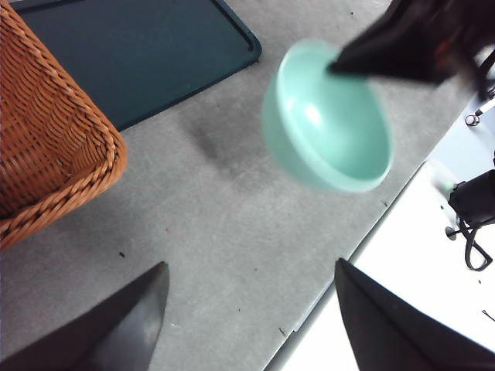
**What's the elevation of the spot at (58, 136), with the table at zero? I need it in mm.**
30 millimeters

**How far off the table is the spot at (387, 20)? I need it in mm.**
181 millimeters

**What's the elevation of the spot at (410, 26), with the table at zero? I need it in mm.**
194 millimeters

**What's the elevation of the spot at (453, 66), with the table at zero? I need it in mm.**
194 millimeters

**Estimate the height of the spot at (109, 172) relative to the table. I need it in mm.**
60 millimeters

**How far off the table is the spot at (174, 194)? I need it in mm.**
0 millimeters

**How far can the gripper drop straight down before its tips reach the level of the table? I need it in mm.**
198 millimeters

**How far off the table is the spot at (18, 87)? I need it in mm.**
28 millimeters

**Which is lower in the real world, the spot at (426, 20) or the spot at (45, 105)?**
The spot at (45, 105)

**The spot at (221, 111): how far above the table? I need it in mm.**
0 millimeters

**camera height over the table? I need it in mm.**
310 millimeters

